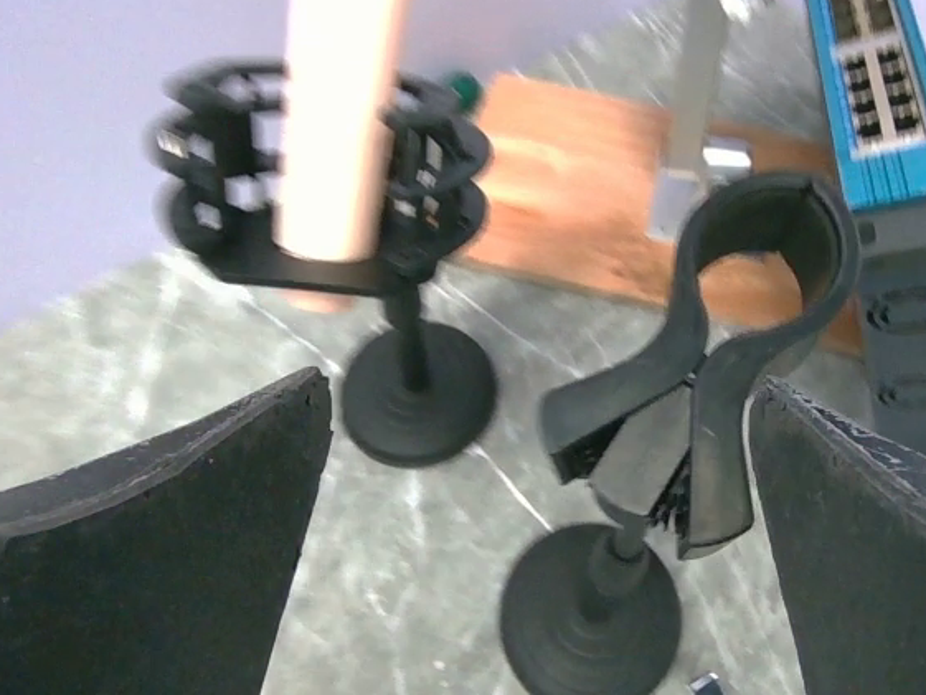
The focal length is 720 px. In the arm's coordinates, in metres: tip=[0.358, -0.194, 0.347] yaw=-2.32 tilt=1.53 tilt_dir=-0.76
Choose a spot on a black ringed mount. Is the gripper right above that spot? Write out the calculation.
Black ringed mount: at (418, 385)
Going straight down, the gripper lands at: (537, 430)
Offset right in the image: about -0.077 m
Offset up in the image: about 0.168 m
Image right, in the arm's axes = (cos(yaw), sin(yaw)) = (cos(-2.32), sin(-2.32)) = (-0.681, -0.732)
Image up, in the arm's axes = (-sin(yaw), cos(yaw)) = (0.732, -0.681)
Move = offset right * image right + offset up * image up = -0.077 * (-0.681, -0.732) + 0.168 * (0.732, -0.681) = (0.175, -0.058) m
New position = tip + move = (0.358, -0.194) + (0.175, -0.058) = (0.533, -0.252) m
Length of the move = sqrt(0.175^2 + (-0.058)^2) = 0.184 m
Lined up (within 0.02 m)? 0.184 >= 0.02, so no
